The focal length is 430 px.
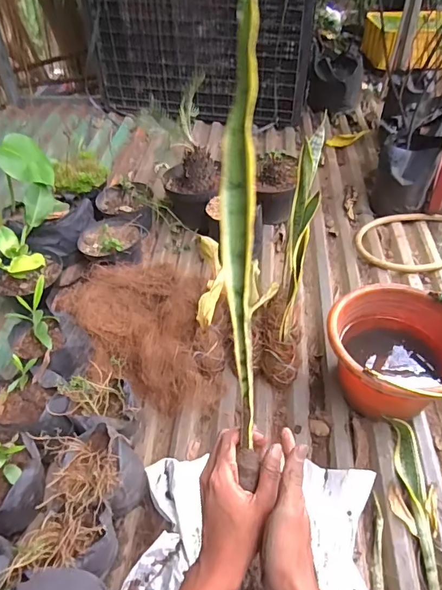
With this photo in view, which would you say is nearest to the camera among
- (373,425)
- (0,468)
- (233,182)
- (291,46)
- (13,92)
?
(233,182)

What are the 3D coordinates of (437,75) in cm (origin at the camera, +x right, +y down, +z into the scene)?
(75.8, -76.4, 151.1)

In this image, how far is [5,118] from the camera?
76.82 inches

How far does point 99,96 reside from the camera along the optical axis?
6.227 ft

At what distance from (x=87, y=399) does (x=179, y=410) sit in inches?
7.74

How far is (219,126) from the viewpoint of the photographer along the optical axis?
1.889 m

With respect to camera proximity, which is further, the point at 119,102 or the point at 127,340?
the point at 119,102

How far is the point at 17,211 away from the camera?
1.198 m

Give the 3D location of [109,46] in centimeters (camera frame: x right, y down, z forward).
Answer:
(-45.0, -100.3, 178.3)

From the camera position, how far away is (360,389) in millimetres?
918

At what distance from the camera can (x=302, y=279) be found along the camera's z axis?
1208 mm

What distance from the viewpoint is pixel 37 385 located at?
859 millimetres

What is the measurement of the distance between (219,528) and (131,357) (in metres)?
0.593

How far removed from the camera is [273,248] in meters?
1.307

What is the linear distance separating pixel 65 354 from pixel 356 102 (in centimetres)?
176.0

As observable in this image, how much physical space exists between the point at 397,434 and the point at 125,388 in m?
0.559

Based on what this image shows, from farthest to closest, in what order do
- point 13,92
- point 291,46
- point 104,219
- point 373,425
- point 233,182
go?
1. point 13,92
2. point 291,46
3. point 104,219
4. point 373,425
5. point 233,182

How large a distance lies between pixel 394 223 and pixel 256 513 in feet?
3.803

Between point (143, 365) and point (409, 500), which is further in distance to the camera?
point (143, 365)

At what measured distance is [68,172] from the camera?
125.8 cm

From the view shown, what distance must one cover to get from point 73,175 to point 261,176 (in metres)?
0.547

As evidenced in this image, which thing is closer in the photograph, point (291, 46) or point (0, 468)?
point (0, 468)

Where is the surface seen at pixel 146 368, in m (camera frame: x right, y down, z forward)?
(-0.159, 0.159, 0.922)
